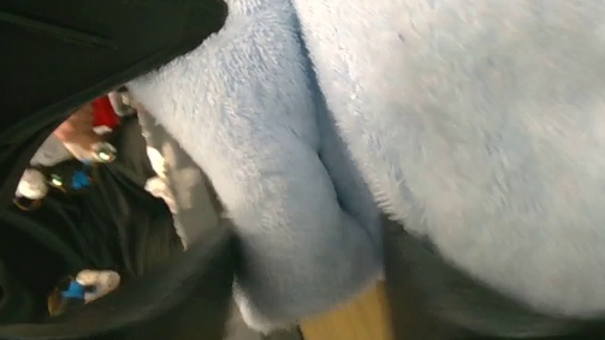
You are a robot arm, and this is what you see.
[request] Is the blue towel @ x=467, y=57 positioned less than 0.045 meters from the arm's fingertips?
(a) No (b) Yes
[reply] (a)
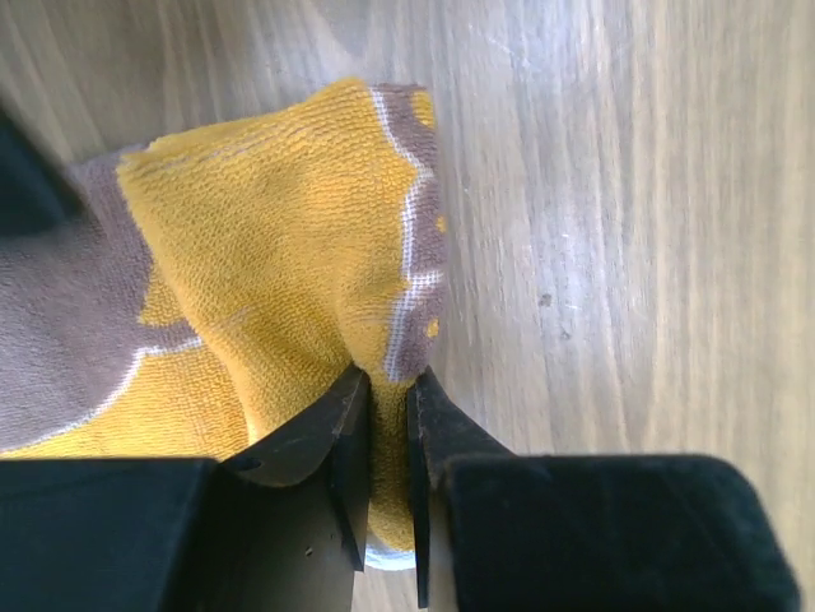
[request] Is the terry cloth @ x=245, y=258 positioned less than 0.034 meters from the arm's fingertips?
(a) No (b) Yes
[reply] (a)
